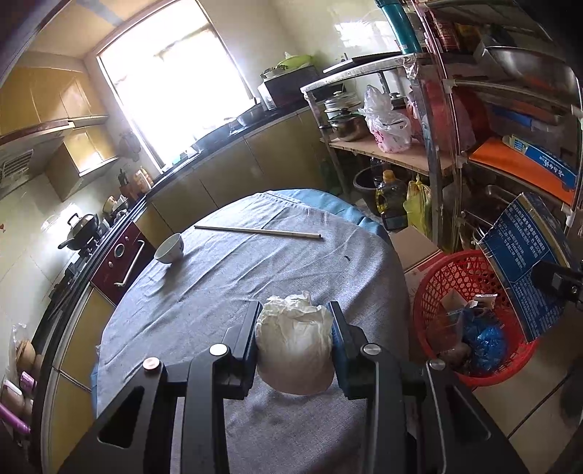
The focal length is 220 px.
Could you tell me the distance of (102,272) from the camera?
72.6 centimetres

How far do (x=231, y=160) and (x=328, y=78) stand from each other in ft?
3.336

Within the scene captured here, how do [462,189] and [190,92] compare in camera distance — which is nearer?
[462,189]

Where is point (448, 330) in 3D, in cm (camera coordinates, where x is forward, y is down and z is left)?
(26.9, 12.5, -24.6)

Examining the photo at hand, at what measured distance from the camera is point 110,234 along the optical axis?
3.041ft

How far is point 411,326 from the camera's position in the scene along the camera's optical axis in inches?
11.22

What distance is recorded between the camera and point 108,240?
0.839 m

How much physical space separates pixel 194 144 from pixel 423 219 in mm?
1579

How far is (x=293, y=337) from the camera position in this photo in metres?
0.085

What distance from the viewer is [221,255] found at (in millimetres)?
544

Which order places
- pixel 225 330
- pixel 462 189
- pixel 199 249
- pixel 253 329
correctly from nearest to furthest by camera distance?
pixel 253 329 → pixel 225 330 → pixel 462 189 → pixel 199 249

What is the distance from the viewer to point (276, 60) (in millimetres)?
1470

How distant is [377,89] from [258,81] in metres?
1.547

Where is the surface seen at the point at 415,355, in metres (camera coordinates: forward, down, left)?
(0.261, 0.151, -0.179)

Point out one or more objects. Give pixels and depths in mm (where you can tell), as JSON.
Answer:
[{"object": "grey tablecloth", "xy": [226, 292], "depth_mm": 429}, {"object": "metal rack", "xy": [448, 153]}, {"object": "wok", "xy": [82, 226]}, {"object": "crumpled white paper wad", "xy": [293, 343], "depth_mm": 83}, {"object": "long thin stick", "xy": [287, 233], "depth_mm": 482}, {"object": "white bowl", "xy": [170, 248], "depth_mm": 594}]

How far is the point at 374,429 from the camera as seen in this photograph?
4.3cm

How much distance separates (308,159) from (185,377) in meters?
1.675

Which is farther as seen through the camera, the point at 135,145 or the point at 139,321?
the point at 135,145
